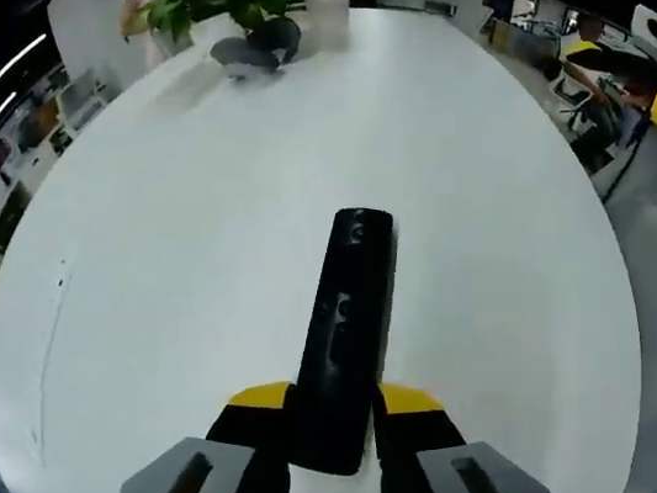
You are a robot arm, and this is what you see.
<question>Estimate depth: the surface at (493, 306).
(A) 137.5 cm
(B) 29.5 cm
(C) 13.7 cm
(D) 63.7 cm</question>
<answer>C</answer>
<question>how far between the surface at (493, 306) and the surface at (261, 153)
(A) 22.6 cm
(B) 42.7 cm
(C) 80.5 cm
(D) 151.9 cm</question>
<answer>A</answer>
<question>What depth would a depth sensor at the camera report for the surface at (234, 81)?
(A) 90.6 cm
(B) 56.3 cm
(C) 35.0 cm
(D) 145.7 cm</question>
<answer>C</answer>
